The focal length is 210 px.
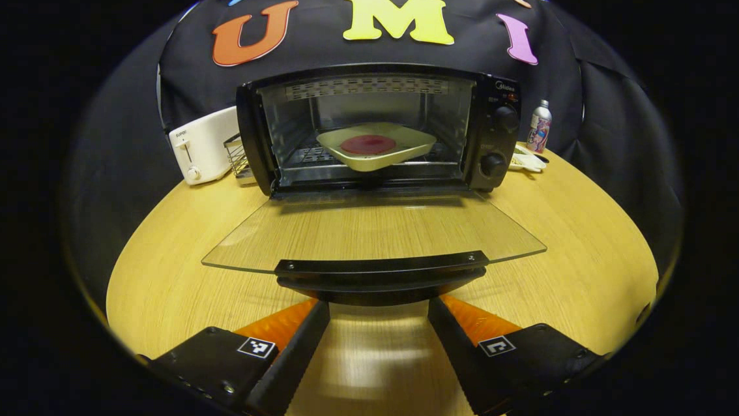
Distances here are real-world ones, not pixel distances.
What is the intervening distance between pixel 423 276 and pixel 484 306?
0.307 feet

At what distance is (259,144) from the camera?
0.702ft

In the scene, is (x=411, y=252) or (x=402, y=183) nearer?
(x=411, y=252)

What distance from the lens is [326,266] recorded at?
107mm

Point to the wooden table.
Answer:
(584, 233)

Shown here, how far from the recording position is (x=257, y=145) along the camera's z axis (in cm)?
21.2

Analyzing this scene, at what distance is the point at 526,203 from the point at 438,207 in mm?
142

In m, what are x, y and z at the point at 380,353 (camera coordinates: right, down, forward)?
(0.006, 0.120, 0.117)

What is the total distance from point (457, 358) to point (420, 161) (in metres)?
0.23

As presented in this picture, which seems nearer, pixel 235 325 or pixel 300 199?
pixel 235 325

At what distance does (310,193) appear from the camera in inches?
9.96

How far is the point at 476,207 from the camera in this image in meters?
0.24

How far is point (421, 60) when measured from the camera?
433 millimetres

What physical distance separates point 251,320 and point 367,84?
32.7 centimetres

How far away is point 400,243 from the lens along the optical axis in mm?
206

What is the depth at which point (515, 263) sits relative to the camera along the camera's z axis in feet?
0.55

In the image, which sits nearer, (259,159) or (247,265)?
(247,265)

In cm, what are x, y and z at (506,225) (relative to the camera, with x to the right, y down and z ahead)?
(16.4, 2.4, 21.2)

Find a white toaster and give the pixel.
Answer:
[202, 144]

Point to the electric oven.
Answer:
(383, 129)
